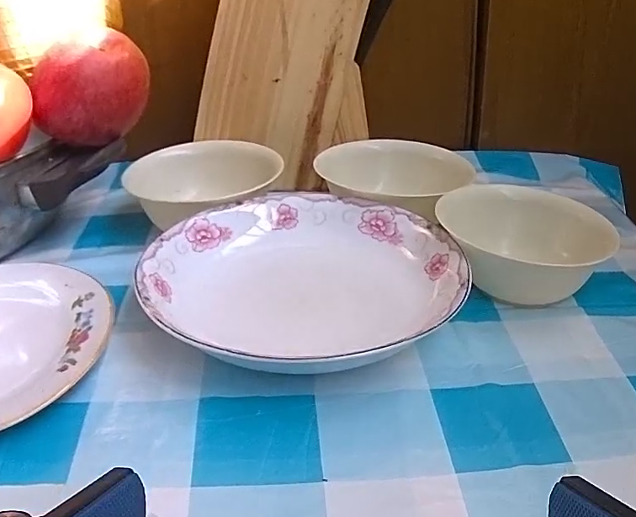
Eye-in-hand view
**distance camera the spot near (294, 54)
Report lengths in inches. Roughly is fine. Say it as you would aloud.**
eighteen inches

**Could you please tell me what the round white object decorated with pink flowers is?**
It is a wide, shallow bowl or deep dish.

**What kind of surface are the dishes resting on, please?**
A blue and white checked tablecloth

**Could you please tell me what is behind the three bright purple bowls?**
The three plain bowls are actually pale cream rather than purple, and there is a light wooden object behind them.

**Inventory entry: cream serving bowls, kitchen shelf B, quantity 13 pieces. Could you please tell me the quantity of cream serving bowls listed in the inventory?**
13 pieces

